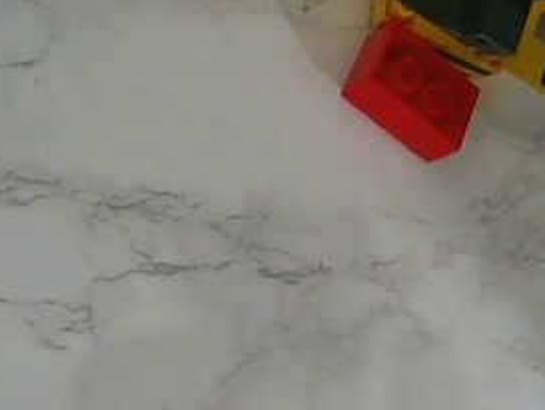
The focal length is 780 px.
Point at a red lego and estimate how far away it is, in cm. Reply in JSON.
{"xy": [402, 83], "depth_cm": 29.6}
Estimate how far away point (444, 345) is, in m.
0.308
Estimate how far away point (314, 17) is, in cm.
30.7
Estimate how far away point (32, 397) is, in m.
0.220
